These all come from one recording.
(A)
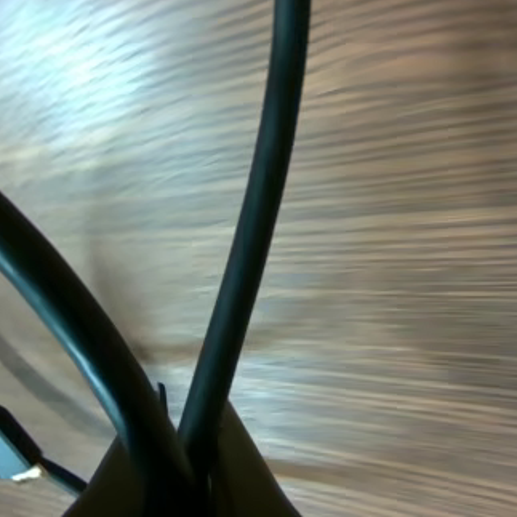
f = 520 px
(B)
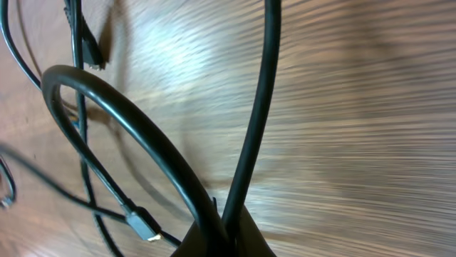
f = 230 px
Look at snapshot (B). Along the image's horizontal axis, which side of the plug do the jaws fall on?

Right.

